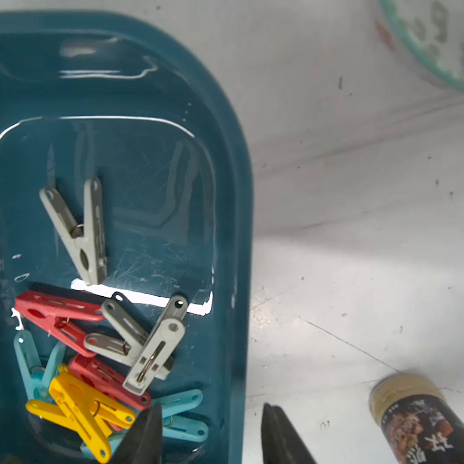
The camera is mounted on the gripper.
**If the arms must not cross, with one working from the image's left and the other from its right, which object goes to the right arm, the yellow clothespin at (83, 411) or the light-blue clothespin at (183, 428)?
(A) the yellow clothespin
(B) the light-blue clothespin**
B

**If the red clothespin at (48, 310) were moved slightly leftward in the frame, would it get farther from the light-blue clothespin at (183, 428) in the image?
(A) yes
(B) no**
A

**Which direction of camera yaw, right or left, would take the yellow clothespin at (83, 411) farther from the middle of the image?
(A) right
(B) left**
A

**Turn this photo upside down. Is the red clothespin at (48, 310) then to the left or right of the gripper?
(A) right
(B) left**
A

